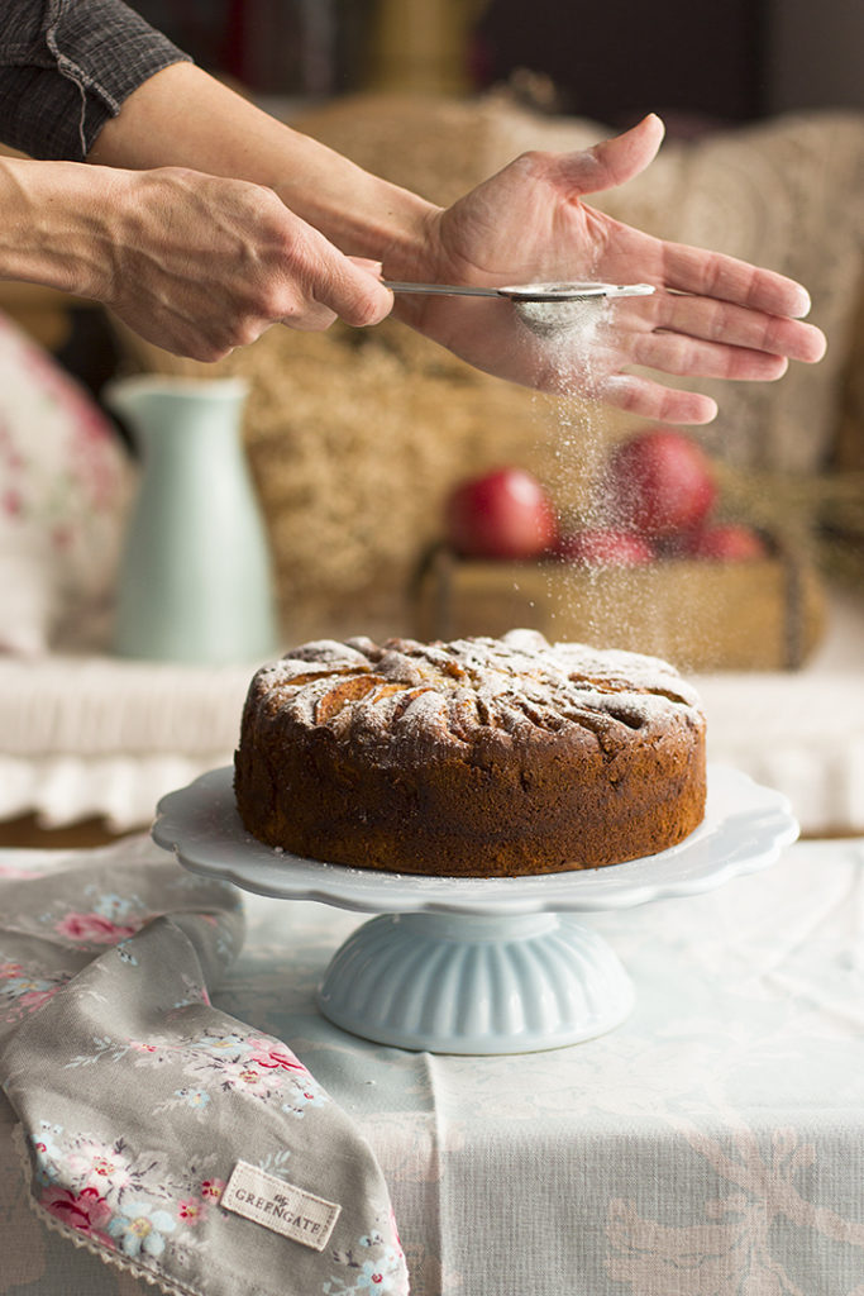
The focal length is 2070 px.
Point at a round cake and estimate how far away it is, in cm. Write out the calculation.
Pixel: (468, 754)
Endpoints: (238, 754), (701, 758)
Apparent size = √((701 − 238)² + (758 − 754)²) = 463 px
Actual size ≈ 20.1 cm
Distance = focal length × actual size / apparent size = 2070 × 20.1 / 463 = 89.9 cm
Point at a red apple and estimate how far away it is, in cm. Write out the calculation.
Pixel: (501, 517)
Endpoints: (445, 518), (555, 517)
Apparent size = √((555 − 445)² + (518 − 517)²) = 110 px
Actual size ≈ 8.4 cm
Distance = focal length × actual size / apparent size = 2070 × 8.4 / 110 = 158.1 cm
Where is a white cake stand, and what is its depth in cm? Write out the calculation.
Pixel: (480, 922)
Endpoints: (158, 844), (774, 859)
Apparent size = √((774 − 158)² + (859 − 844)²) = 616 px
Actual size ≈ 26.7 cm
Distance = focal length × actual size / apparent size = 2070 × 26.7 / 616 = 89.7 cm
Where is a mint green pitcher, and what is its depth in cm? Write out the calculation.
Pixel: (192, 529)
Endpoints: (178, 379), (203, 661)
Apparent size = √((203 − 178)² + (661 − 379)²) = 283 px
Actual size ≈ 21.0 cm
Distance = focal length × actual size / apparent size = 2070 × 21.0 / 283 = 153.6 cm
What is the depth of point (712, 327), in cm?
104.7
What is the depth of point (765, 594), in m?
1.52
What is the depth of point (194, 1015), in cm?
86.5
